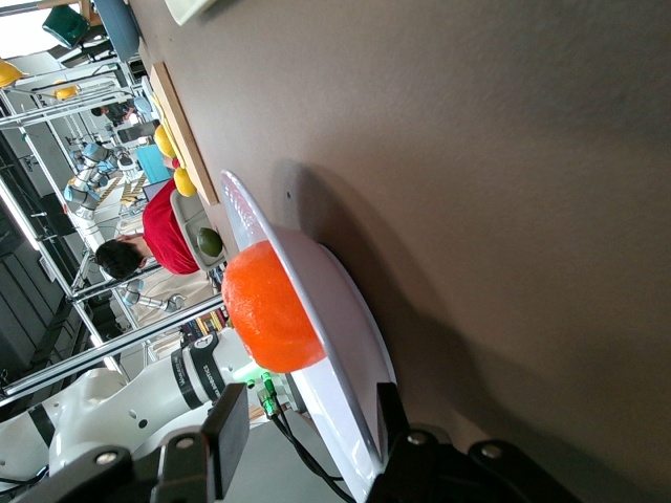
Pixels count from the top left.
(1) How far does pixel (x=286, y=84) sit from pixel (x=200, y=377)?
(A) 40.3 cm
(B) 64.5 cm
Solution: B
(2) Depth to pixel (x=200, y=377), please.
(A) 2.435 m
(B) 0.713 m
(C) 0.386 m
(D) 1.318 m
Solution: B
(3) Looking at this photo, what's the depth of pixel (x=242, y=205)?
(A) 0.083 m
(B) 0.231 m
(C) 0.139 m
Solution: B
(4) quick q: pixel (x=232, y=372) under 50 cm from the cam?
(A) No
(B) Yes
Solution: A
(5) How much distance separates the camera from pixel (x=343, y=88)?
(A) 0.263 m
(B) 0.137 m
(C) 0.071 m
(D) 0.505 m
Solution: B
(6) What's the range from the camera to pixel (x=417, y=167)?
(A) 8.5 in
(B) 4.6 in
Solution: B
